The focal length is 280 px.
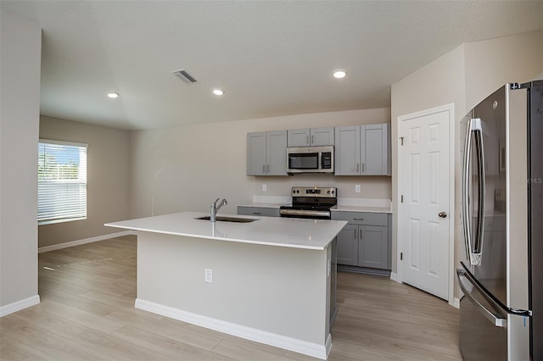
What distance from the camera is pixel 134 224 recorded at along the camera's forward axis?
7.75 feet

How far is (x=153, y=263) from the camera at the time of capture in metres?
2.65

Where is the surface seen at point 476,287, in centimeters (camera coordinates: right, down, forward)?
(119, 62, 161)

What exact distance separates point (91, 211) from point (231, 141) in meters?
3.18

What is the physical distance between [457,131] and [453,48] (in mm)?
791

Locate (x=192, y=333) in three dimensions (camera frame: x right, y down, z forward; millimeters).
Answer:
(-642, 1238, 2246)

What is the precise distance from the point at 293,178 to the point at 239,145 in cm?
126

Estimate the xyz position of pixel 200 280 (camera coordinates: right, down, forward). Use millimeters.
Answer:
(-618, 870, 2424)

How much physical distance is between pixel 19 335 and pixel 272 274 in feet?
6.65

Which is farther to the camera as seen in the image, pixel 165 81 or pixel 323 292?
pixel 165 81

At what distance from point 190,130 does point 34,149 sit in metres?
3.32

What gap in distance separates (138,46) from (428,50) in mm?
2770

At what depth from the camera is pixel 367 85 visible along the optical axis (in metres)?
3.46

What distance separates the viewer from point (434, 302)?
9.33 ft

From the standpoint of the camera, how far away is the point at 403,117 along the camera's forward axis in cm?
337

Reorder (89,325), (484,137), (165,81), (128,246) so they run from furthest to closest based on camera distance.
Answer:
(128,246) > (165,81) > (89,325) > (484,137)

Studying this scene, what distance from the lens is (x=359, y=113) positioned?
14.6 ft

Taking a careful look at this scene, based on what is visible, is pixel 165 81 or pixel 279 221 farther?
pixel 165 81

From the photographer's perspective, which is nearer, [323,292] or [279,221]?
[323,292]

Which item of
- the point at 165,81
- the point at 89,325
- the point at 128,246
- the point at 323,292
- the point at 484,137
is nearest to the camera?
the point at 484,137

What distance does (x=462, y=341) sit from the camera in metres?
1.91

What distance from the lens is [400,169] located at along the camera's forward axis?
3.43m

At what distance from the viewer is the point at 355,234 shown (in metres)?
3.80
